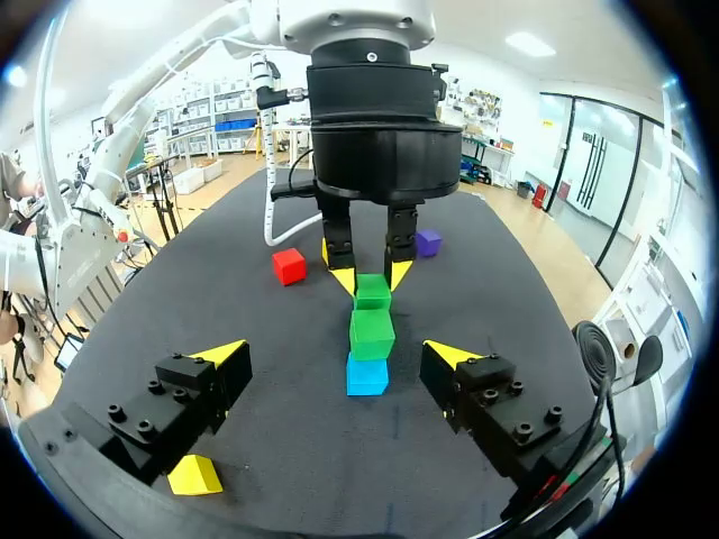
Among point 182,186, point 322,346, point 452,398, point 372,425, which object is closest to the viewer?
point 452,398

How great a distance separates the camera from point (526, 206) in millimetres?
3049

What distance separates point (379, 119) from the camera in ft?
0.382

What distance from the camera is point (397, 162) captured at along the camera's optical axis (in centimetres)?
10.6

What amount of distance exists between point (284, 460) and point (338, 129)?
0.222 m

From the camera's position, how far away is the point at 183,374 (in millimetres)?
57

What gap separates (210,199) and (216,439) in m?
2.684

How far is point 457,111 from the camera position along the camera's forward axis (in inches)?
129.72

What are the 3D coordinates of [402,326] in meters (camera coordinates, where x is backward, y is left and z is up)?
(-0.246, -0.064, -0.071)

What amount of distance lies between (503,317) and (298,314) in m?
0.261

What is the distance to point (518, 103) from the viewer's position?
2823mm

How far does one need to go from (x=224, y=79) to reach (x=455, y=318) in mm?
5089

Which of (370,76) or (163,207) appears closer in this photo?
(370,76)

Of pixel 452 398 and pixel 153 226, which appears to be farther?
pixel 153 226

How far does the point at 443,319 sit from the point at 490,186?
4324 mm

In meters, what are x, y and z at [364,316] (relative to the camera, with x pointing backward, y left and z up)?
(-0.181, -0.016, -0.043)

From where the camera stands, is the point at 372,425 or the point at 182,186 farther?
the point at 182,186

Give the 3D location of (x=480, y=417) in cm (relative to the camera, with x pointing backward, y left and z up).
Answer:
(-5.1, -4.1, -4.7)

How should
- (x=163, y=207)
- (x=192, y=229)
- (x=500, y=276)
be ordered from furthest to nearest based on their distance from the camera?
(x=163, y=207) → (x=192, y=229) → (x=500, y=276)

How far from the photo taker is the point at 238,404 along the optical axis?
0.161 metres

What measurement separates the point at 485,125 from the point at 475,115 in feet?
0.893

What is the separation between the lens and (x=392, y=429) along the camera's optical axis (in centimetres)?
15.5

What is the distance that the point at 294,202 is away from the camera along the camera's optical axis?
0.469 metres
